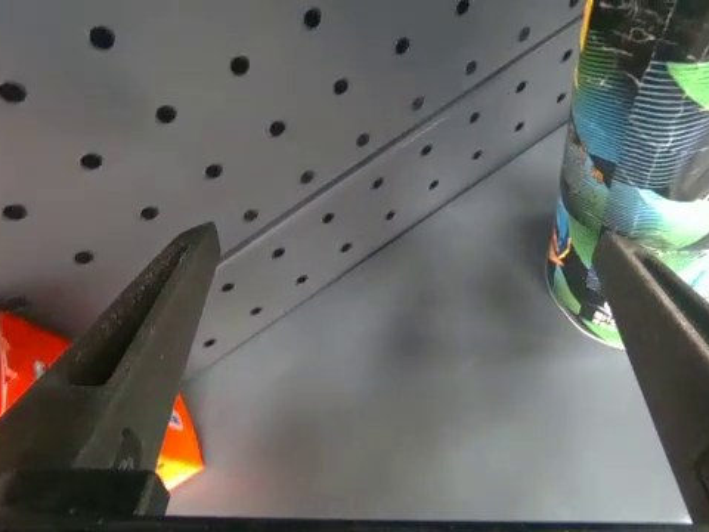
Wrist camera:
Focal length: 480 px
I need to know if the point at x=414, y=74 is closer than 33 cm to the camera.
yes
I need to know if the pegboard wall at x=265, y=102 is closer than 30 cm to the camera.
yes
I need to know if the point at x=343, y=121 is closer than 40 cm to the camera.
yes
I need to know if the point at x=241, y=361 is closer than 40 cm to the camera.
yes
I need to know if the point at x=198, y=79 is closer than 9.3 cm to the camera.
no
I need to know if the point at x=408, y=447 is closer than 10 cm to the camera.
no
